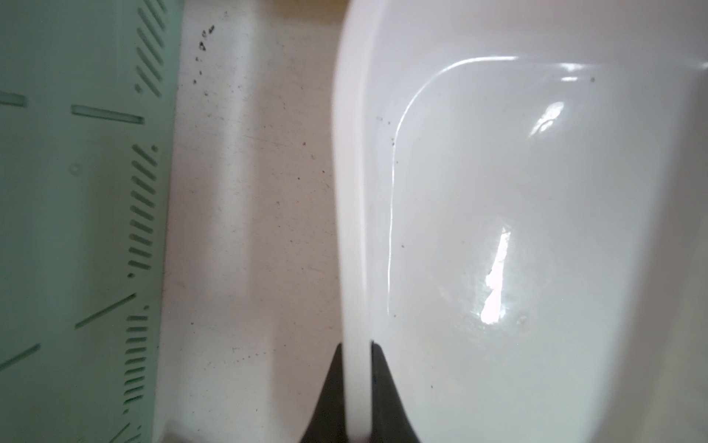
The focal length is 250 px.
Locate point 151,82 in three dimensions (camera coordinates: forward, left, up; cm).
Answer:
(10.7, 8.8, 5.4)

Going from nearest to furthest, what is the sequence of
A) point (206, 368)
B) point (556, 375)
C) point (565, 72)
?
point (565, 72) → point (556, 375) → point (206, 368)

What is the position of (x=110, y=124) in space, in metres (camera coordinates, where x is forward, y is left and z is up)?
(0.097, 0.096, 0.034)

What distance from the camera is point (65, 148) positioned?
0.09 m

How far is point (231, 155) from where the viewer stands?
12.3 centimetres

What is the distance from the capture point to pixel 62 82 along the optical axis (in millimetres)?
81

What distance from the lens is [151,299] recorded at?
13.5 centimetres

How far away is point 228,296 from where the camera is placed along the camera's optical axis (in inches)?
5.44

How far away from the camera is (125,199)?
0.355ft

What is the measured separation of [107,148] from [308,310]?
0.11m

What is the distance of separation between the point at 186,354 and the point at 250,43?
0.17 metres

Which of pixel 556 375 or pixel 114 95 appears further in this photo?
pixel 556 375

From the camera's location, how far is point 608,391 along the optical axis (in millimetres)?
117

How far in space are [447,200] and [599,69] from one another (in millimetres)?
67

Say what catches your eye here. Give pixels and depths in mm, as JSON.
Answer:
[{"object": "mint-green file holder", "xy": [76, 192], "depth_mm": 91}]

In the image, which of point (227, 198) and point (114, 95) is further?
point (227, 198)

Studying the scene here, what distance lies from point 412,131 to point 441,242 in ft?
0.16

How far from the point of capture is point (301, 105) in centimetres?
11.4
